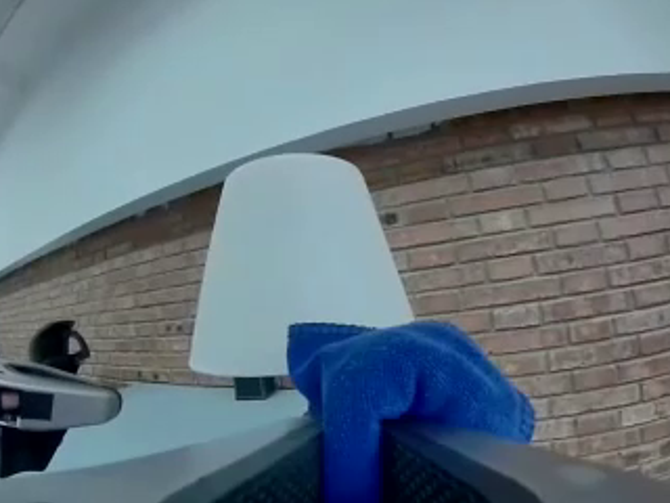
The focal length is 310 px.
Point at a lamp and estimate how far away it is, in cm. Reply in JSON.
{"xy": [300, 248], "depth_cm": 23.1}
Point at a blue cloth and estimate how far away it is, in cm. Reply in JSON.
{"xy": [361, 378], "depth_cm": 9.8}
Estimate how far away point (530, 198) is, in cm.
73.4
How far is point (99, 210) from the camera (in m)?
1.09
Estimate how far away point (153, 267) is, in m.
1.13
